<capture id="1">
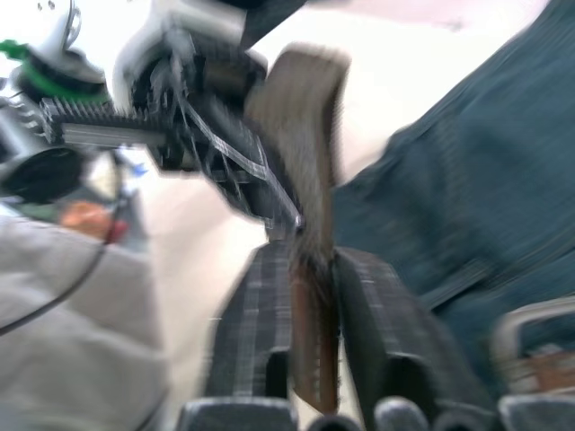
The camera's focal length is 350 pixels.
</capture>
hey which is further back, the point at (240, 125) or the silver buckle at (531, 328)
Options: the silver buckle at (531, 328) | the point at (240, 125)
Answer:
the silver buckle at (531, 328)
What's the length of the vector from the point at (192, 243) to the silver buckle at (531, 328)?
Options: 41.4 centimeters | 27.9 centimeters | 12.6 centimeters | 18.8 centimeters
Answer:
27.9 centimeters
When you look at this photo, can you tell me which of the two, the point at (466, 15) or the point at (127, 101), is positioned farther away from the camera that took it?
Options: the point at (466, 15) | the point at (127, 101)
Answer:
the point at (466, 15)
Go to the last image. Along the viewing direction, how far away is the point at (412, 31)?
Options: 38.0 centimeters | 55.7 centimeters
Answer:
38.0 centimeters
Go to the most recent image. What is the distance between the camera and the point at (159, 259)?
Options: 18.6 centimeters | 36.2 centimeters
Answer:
36.2 centimeters
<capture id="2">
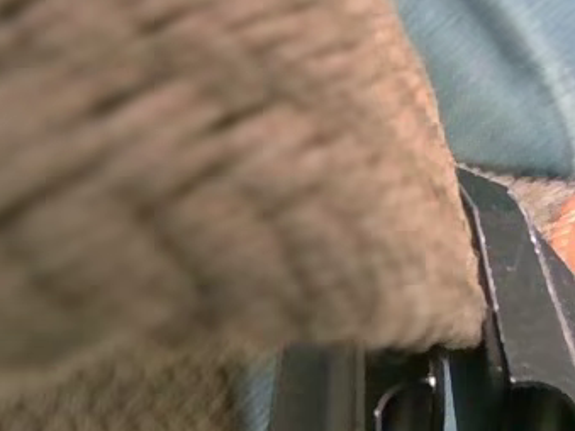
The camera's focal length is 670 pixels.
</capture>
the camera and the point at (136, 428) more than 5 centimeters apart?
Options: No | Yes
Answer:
Yes
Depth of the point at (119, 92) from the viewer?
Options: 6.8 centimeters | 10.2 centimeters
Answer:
6.8 centimeters
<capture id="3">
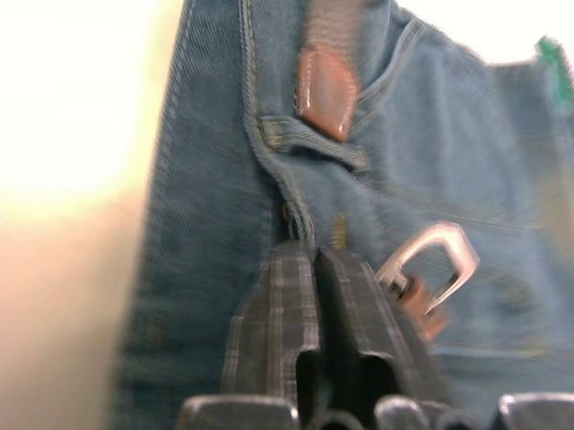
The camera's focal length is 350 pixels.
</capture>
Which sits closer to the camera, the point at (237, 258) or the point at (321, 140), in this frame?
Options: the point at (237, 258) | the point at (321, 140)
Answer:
the point at (237, 258)
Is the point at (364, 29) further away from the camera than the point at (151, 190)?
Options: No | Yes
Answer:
Yes
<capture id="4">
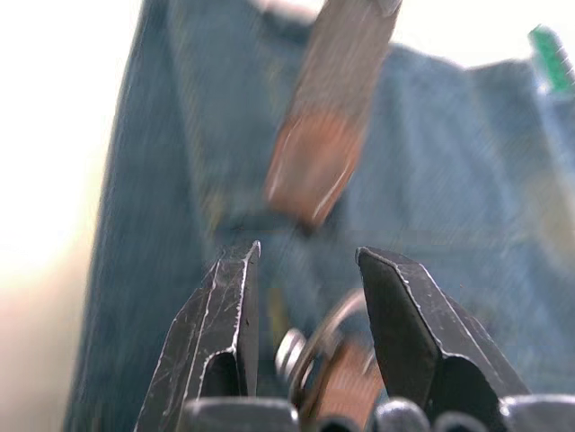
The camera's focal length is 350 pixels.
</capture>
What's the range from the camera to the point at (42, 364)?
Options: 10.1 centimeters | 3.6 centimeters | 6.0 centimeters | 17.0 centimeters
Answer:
10.1 centimeters
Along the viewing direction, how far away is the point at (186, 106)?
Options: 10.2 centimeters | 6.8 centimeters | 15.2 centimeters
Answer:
15.2 centimeters
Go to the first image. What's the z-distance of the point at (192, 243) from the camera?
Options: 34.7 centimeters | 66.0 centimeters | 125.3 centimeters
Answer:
34.7 centimeters
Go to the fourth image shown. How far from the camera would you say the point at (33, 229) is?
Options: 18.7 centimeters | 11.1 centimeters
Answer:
11.1 centimeters
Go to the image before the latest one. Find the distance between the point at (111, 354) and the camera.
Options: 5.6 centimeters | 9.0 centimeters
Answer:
9.0 centimeters
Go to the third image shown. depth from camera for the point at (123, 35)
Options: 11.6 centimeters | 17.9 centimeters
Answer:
11.6 centimeters
